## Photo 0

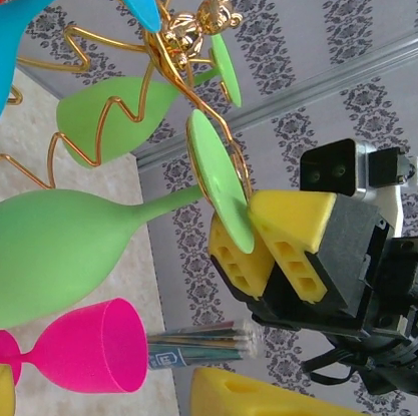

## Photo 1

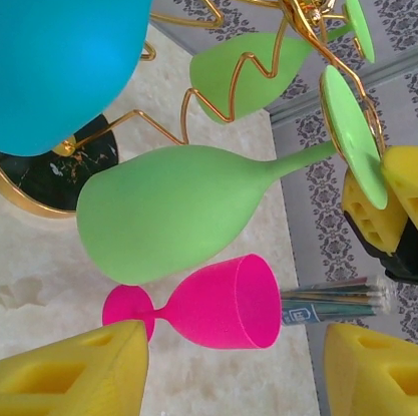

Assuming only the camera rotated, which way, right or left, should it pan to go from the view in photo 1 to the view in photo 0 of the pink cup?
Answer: right
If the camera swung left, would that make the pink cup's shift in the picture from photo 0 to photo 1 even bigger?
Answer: yes
